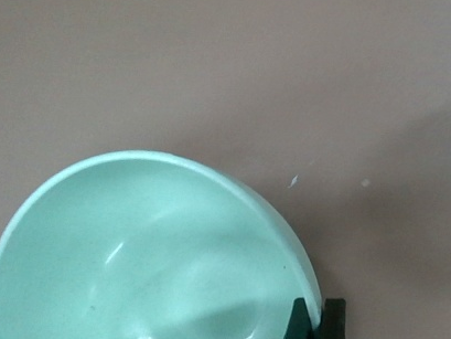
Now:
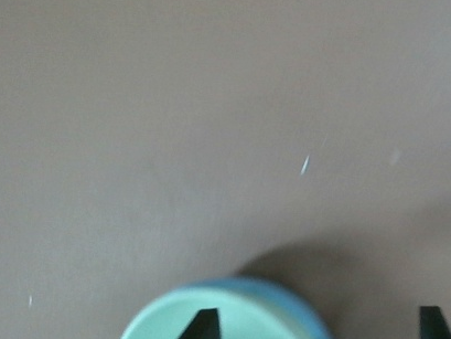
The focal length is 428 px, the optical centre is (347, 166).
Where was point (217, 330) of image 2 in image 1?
on the gripper
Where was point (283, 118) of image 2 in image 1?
[280, 137]
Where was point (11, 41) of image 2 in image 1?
[71, 49]
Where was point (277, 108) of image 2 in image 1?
[275, 129]
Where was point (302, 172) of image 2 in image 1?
[291, 182]
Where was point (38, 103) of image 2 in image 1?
[88, 101]
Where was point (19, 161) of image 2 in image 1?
[71, 146]
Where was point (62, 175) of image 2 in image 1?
hidden
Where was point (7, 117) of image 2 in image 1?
[64, 109]
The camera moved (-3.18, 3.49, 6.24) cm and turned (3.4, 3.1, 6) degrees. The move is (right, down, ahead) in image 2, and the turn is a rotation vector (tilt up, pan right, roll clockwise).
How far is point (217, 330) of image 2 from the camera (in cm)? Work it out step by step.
Same point in image 1: it moves with the camera, so can't triangulate
Depth by eye ≈ 14.9 cm
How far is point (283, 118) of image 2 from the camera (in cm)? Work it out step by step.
Same point in image 1: (280, 137)
Lens distortion: small
With the camera's turn undone = (280, 137) rotated by (-3.4, -3.1, -6) degrees = (255, 171)
Parallax in y = 171 − 118 = 53 px
Pixels from centre = 171 − 166 = 5 px
Depth = (focal length × move down − pixels from centre × move ahead) ÷ parallax = (428 × 3.49 − 5 × 6.24) ÷ 53 = (1493.72 − 31.2) ÷ 53 = 1462.52 ÷ 53 = 27.6 cm
